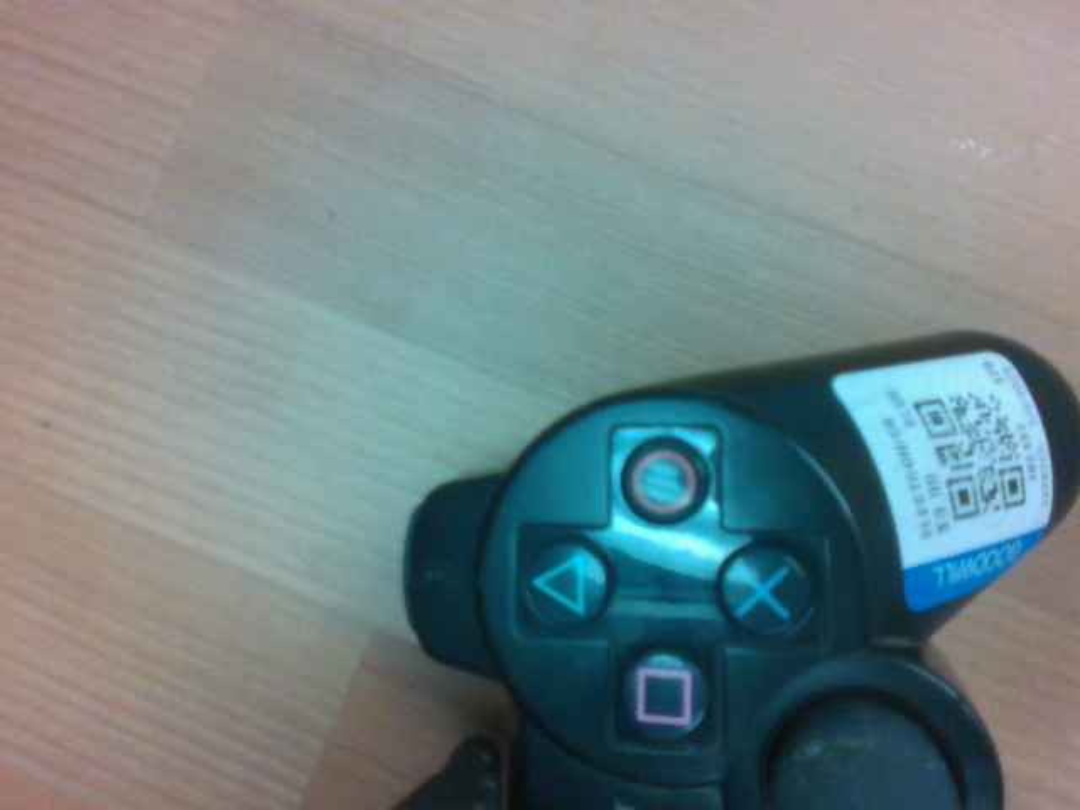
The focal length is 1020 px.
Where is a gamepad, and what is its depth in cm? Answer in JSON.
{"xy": [728, 593], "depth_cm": 11.8}
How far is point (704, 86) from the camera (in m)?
0.167
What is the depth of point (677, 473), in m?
0.120
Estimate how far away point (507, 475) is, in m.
0.127
